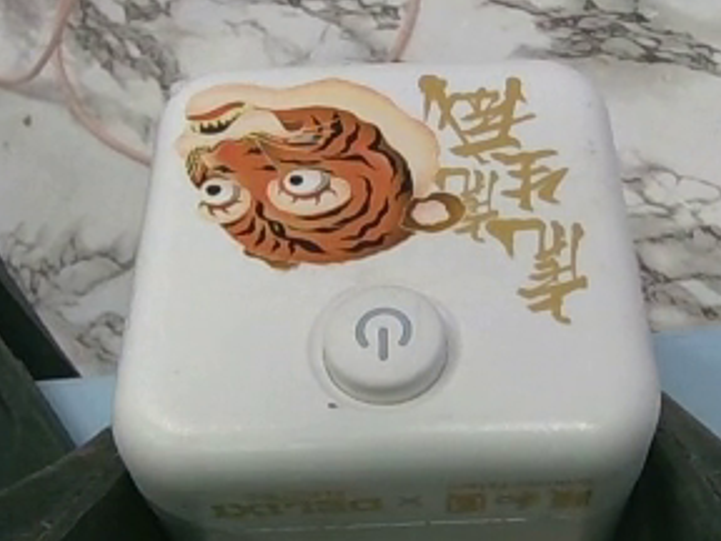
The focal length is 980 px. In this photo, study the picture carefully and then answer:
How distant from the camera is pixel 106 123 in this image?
394mm

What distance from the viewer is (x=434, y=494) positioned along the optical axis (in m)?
0.100

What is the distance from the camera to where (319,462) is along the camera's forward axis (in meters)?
0.096

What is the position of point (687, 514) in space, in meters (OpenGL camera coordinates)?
(0.034, -0.026, -0.100)

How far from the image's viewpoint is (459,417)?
95 millimetres

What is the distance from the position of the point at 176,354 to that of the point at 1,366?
0.248 ft

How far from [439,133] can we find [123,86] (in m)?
0.310

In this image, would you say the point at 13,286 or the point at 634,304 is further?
the point at 13,286

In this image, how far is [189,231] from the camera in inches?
4.29

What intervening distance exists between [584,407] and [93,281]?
0.292 m

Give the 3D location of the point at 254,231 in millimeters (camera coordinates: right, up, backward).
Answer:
(-11, 4, -108)

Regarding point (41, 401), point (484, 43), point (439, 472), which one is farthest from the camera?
point (484, 43)

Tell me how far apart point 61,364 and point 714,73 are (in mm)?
235

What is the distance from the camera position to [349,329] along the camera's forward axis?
0.326 feet

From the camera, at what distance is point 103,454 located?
0.376 feet

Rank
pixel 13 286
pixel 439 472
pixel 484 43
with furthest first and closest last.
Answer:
pixel 484 43, pixel 13 286, pixel 439 472

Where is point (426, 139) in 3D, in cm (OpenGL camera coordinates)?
(0.8, 1.5, -11.4)

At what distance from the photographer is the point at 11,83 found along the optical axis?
1.374ft

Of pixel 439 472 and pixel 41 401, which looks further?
pixel 41 401

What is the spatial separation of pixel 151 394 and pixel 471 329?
0.107ft

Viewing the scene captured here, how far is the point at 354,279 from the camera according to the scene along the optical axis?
4.10 inches

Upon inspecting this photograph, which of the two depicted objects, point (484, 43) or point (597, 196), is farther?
point (484, 43)

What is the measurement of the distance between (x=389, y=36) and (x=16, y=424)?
24.8 centimetres
